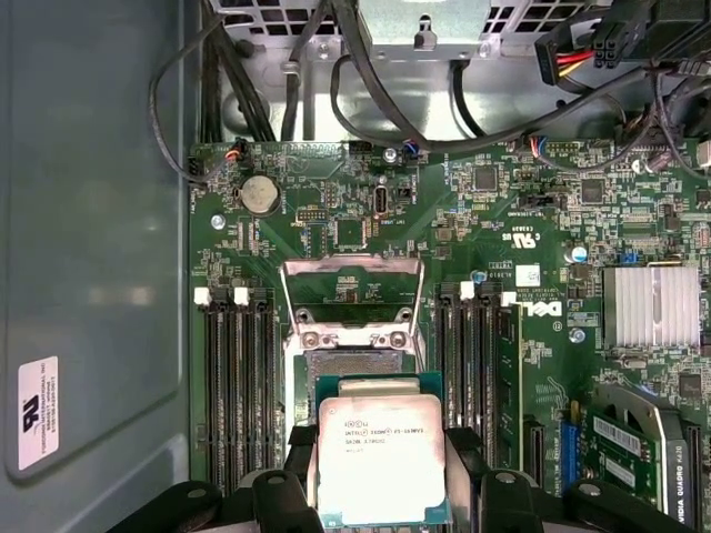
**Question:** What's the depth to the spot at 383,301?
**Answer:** 23.9 cm

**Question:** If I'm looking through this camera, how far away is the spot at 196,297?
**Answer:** 22.2 cm

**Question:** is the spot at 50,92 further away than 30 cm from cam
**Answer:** no

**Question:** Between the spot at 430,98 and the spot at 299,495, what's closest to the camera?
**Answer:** the spot at 299,495

